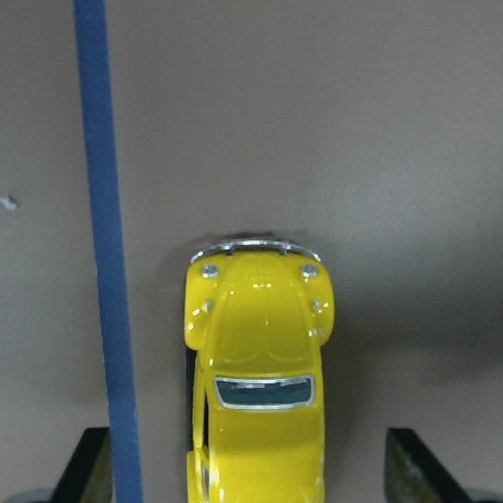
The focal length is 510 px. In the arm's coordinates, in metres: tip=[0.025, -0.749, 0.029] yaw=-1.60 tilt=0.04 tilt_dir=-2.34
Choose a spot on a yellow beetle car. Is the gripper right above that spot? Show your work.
Yellow beetle car: pixel (258, 326)
Where the gripper would land: (245, 445)
Offset right in the picture ≈ 0.005 m
Offset up in the picture ≈ 0.038 m
Picture right, in the arm's axes = (cos(yaw), sin(yaw)) = (cos(-1.60), sin(-1.60)) = (-0.029, -1.000)
Picture up, in the arm's axes = (-sin(yaw), cos(yaw)) = (1.000, -0.029)
Move = offset right × picture right + offset up × picture up = 0.005 × (-0.029, -1.000) + 0.038 × (1.000, -0.029) = (0.038, -0.006) m
New position = tip + move = (0.025, -0.749) + (0.038, -0.006) = (0.063, -0.755) m
Distance to move = √(0.038² + (-0.006)²) = 0.038 m
Lined up (within 0.02 m)? 0.038 ≥ 0.02, so no
